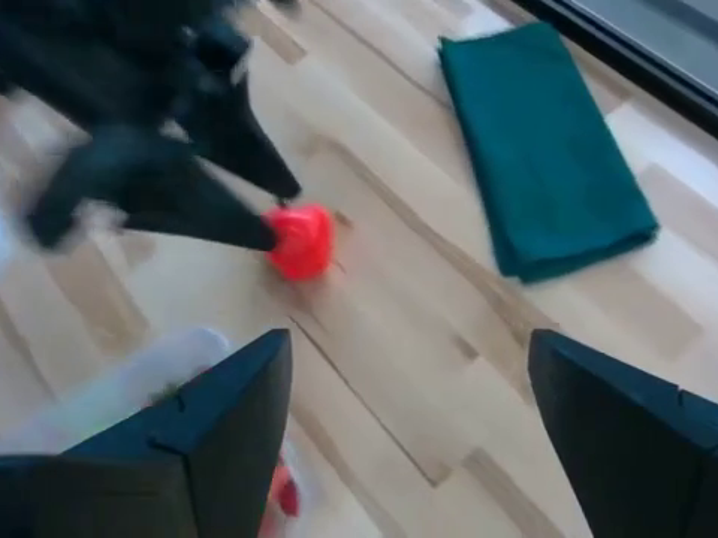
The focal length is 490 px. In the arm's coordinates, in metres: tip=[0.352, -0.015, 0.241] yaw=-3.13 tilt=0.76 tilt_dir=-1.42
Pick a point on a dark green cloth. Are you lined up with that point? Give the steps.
Dark green cloth: at (570, 217)
Going straight down, the gripper lands at: (441, 430)
Offset right in the image ≈ 0.106 m
Offset up in the image ≈ 0.155 m
Image right, in the arm's axes = (cos(yaw), sin(yaw)) = (cos(-3.13), sin(-3.13)) = (-1.000, -0.012)
Image up, in the arm's axes = (-sin(yaw), cos(yaw)) = (0.012, -1.000)
Move = offset right * image right + offset up * image up = 0.106 * (-1.000, -0.012) + 0.155 * (0.012, -1.000) = (-0.104, -0.156) m
Goal = tip + move = (0.352, -0.015) + (-0.104, -0.156) = (0.248, -0.171) m
Distance to move = sqrt((-0.104)^2 + (-0.156)^2) = 0.187 m
Lined up (within 0.02 m)? 0.187 >= 0.02, so no
